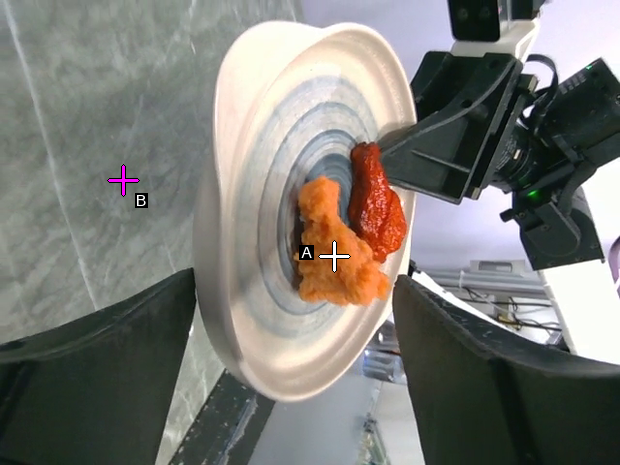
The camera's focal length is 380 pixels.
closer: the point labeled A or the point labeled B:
the point labeled A
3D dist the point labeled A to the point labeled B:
20 cm
